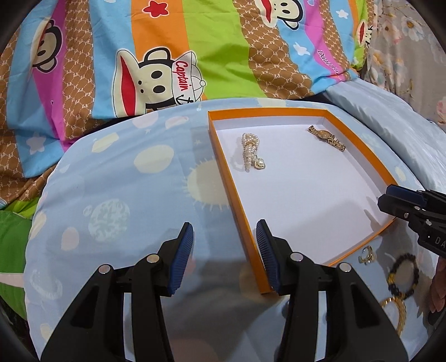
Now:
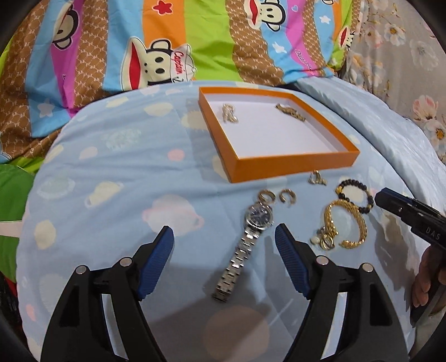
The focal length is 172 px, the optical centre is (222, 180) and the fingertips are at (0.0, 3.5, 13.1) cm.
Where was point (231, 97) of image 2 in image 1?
[252, 122]
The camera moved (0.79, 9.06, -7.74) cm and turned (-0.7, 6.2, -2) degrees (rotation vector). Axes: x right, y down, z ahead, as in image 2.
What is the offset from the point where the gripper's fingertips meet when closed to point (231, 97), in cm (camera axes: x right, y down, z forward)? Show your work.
In image 1: (252, 122)
Lens distortion: too large to triangulate
Depth ≈ 30.2 cm
Right of the camera ≈ 1.6 cm
Down from the camera ≈ -16.0 cm
Offset = (right, down, depth) − fingertips = (1.6, -16.0, 30.2) − (0.0, 3.5, 13.1) = (1.6, -19.5, 17.1) cm
If I closed now, would that point be between the fingertips? no
